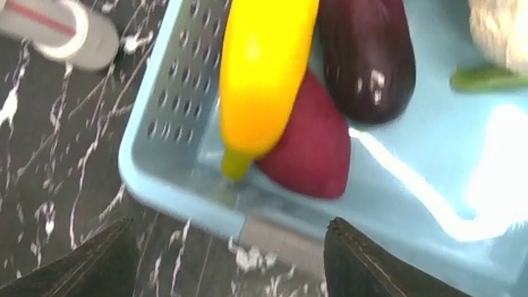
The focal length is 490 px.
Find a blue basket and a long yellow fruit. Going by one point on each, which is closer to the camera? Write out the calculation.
Blue basket: pixel (519, 189), depth ≈ 25.6 cm
Long yellow fruit: pixel (272, 14), depth ≈ 19.2 cm
Comparison: 19.2 < 25.6
Closer to the camera: long yellow fruit
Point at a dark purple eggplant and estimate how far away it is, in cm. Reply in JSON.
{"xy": [363, 22], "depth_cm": 23.2}
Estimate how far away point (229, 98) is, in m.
0.201
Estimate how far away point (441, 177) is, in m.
0.265
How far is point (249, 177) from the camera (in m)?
0.269
